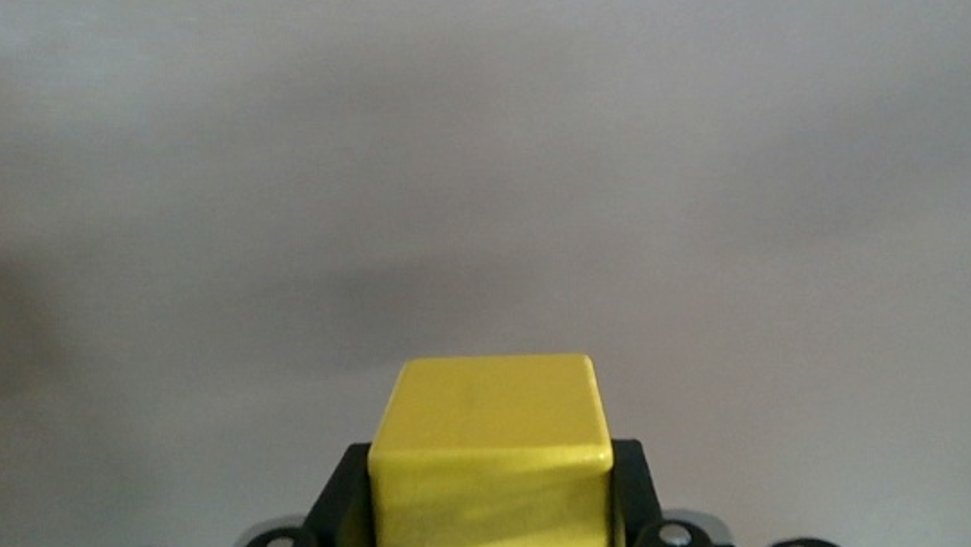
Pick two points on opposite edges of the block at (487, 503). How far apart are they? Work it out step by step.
True size ≈ 4.7 cm
Edges: (373, 509), (611, 498)
Size in pixels = √((611 − 373)² + (509 − 498)²) = 238 px
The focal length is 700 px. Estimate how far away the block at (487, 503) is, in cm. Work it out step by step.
Distance = focal length × true size ÷ size in pixels = 700 × 4.7 ÷ 238 = 13.8 cm
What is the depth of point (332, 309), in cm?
36.3
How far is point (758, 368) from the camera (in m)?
0.388
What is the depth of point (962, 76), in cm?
33.5
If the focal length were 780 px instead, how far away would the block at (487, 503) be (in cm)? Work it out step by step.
Distance = focal length × true size ÷ size in pixels = 780 × 4.7 ÷ 238 = 15.4 cm
